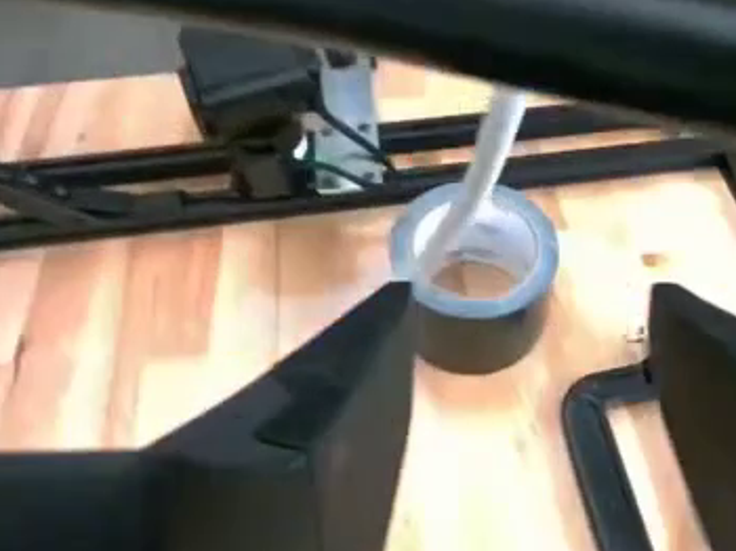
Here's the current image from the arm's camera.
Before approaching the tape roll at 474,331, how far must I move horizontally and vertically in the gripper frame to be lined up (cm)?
Left 1.0 cm / down 16.2 cm.
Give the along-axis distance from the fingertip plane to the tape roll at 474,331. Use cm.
25.3 cm.
